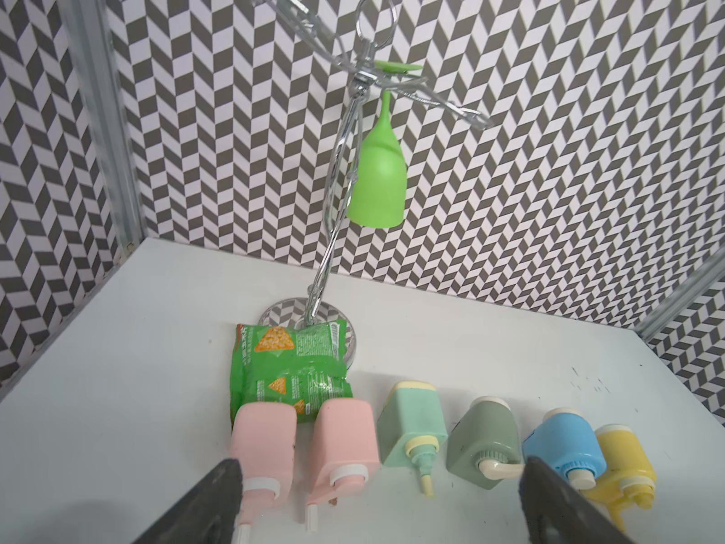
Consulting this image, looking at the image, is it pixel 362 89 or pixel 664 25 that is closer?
pixel 362 89

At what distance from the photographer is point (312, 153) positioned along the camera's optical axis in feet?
1.624

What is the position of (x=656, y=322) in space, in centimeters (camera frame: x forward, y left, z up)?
(77.3, -76.2, -12.1)

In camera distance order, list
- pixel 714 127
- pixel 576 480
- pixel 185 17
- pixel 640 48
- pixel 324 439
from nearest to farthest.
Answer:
pixel 324 439, pixel 576 480, pixel 185 17, pixel 640 48, pixel 714 127

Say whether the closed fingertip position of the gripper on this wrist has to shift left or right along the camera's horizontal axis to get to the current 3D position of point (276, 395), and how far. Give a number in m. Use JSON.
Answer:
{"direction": "left", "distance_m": 0.093}

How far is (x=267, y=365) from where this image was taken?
336 mm

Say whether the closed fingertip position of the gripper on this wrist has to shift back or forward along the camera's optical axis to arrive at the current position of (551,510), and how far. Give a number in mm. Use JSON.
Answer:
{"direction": "back", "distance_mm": 22}

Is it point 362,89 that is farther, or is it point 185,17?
point 185,17

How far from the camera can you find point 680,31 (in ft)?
1.398

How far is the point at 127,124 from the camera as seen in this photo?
0.451 meters

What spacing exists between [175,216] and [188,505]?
0.561 metres

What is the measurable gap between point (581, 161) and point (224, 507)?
2.182 feet

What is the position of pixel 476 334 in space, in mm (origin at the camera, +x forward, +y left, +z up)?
(595, -228, -117)

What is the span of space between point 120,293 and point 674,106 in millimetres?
873

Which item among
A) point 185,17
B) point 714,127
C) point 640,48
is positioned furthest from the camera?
point 714,127

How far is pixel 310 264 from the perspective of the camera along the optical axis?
0.608m

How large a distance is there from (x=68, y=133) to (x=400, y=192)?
0.415 m

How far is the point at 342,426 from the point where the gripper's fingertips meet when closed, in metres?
0.206

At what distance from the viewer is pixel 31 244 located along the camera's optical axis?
1.161ft

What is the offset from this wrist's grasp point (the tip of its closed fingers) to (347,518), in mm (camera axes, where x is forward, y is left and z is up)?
(202, 17, -177)

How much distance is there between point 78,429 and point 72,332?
0.132 metres

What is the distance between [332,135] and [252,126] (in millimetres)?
119

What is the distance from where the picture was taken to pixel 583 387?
1.831 ft

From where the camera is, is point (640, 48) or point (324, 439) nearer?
point (324, 439)

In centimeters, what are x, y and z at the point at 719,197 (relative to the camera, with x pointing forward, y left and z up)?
(59.3, -69.3, 13.8)

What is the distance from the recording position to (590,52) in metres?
0.435

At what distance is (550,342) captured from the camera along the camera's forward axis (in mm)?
650
